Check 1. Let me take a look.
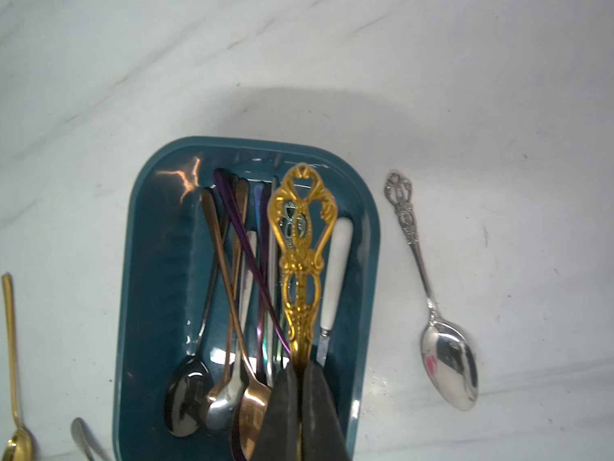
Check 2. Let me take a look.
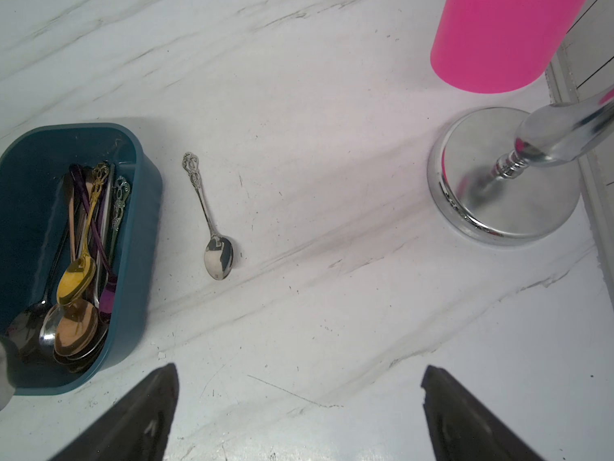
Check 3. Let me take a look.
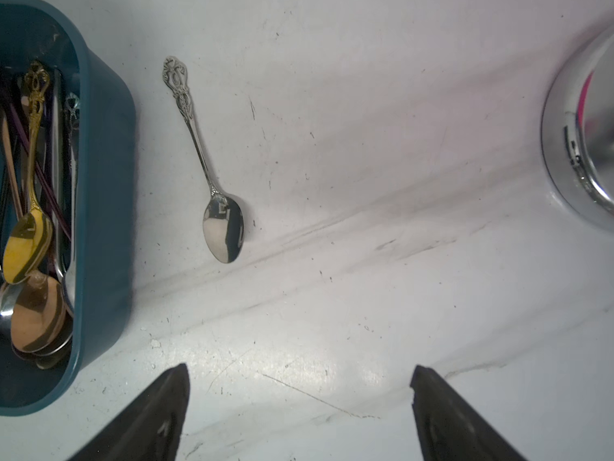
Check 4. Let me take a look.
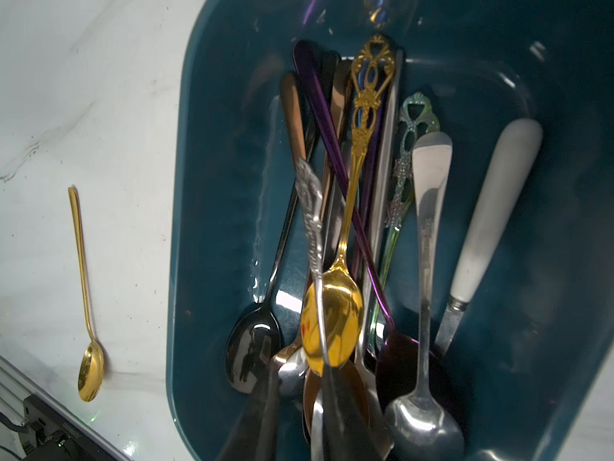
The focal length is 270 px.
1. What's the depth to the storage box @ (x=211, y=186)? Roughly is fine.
0.14 m
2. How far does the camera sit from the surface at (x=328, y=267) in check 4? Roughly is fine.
0.16 m
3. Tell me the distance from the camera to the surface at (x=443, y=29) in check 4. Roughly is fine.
0.12 m
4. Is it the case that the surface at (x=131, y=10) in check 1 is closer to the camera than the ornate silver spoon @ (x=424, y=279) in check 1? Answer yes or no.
no
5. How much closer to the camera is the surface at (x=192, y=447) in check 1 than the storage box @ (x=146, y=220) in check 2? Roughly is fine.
0.05 m
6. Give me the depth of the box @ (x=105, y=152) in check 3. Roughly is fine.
0.18 m
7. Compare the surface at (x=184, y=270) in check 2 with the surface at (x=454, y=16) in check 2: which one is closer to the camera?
the surface at (x=454, y=16) in check 2
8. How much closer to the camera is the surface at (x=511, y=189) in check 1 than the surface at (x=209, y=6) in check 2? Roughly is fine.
0.20 m
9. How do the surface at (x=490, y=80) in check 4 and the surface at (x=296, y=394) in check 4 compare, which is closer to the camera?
the surface at (x=490, y=80) in check 4
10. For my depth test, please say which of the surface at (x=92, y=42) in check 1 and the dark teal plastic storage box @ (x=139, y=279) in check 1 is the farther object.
the surface at (x=92, y=42) in check 1
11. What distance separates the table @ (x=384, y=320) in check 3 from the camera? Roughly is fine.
0.22 m
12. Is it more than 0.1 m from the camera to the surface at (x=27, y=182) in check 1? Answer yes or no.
yes
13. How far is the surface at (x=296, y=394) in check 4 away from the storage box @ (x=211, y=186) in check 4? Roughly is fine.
0.14 m
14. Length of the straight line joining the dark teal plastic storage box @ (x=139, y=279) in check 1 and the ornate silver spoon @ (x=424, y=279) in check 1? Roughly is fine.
0.21 m
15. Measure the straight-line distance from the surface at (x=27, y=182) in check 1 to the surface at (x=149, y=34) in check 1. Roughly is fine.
0.19 m
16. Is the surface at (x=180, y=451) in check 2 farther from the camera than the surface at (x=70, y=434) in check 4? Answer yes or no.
no
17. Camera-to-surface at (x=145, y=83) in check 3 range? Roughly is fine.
0.22 m
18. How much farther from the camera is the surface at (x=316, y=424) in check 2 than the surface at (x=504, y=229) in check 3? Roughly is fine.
0.05 m
